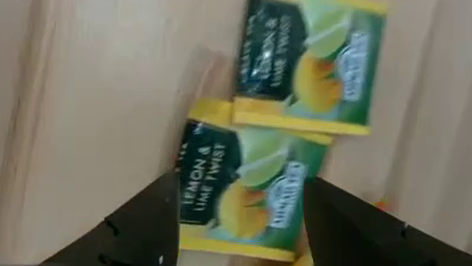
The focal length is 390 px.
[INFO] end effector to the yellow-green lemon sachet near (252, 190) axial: 5.4 centimetres
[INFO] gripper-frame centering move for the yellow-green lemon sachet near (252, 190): 0.8 centimetres right and 3.0 centimetres down
